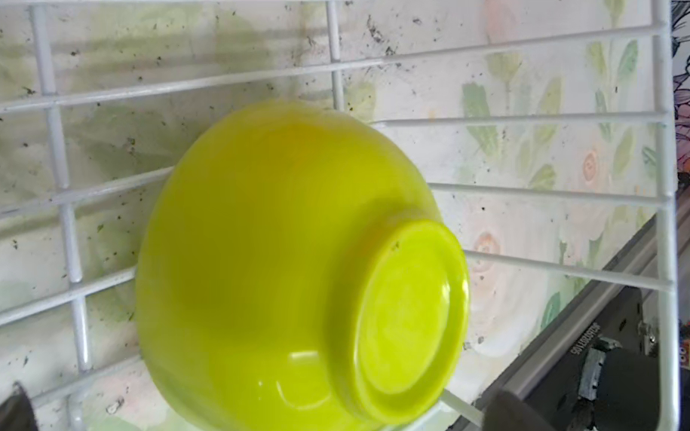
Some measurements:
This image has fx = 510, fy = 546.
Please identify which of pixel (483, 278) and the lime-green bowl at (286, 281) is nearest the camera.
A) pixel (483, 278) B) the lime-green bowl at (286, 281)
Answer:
B
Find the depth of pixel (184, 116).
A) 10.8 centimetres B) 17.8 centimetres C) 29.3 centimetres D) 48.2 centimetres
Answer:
B
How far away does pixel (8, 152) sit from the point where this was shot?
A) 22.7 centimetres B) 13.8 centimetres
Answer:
B
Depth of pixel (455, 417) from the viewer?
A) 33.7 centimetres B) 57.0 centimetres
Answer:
A
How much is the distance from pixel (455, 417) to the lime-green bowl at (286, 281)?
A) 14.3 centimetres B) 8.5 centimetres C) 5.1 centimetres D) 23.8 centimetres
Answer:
D
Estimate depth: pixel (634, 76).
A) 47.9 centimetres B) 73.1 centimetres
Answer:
A
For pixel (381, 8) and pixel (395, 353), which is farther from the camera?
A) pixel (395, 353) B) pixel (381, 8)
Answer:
B
